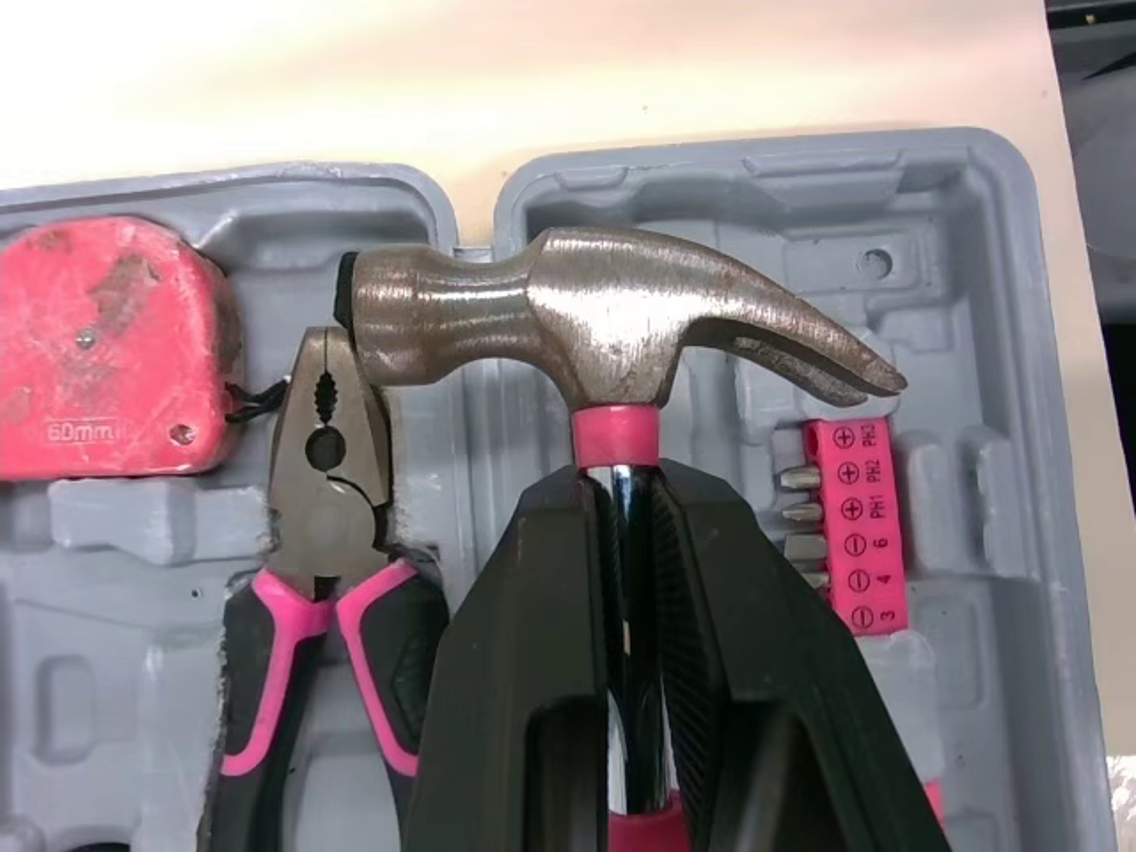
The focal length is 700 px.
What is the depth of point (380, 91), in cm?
18.1
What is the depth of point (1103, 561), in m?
0.165
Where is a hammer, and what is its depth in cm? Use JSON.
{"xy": [604, 320], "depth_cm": 9.2}
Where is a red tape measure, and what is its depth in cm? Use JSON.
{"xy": [107, 347], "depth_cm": 15.2}
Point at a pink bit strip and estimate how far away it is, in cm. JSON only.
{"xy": [851, 524], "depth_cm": 14.9}
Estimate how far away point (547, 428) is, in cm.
15.4
